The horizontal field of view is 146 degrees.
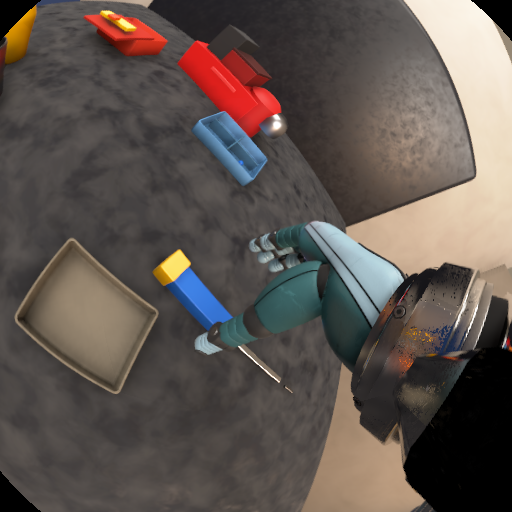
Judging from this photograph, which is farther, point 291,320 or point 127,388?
point 127,388

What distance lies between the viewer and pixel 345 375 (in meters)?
1.807

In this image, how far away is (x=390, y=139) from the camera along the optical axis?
0.727 metres

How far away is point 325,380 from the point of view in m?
0.425

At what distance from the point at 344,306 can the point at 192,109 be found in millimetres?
468

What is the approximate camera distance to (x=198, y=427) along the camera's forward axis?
184mm

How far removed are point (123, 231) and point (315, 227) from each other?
0.208m

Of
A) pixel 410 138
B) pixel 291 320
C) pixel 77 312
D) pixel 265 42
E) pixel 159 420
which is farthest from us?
pixel 410 138

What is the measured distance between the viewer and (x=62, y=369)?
0.105 meters

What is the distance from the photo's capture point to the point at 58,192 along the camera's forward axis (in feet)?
0.459

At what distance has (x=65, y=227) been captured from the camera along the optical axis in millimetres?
144

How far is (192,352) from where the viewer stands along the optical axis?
221 millimetres

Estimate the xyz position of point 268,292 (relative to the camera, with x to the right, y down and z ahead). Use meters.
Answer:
(0.006, 0.016, 0.088)

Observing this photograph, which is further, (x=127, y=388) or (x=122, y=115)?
(x=122, y=115)

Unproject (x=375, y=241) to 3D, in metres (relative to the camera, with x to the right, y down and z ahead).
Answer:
(1.044, -0.127, 1.545)

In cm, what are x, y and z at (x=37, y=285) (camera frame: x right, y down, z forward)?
(-19.1, 2.6, 10.0)

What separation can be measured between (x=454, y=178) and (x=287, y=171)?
1.046m

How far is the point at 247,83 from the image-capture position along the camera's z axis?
359mm

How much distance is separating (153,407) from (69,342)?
0.114 m

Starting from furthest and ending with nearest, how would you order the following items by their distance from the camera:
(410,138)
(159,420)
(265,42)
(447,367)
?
1. (410,138)
2. (265,42)
3. (159,420)
4. (447,367)

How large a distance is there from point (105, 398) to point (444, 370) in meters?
0.245

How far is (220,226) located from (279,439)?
1.330ft
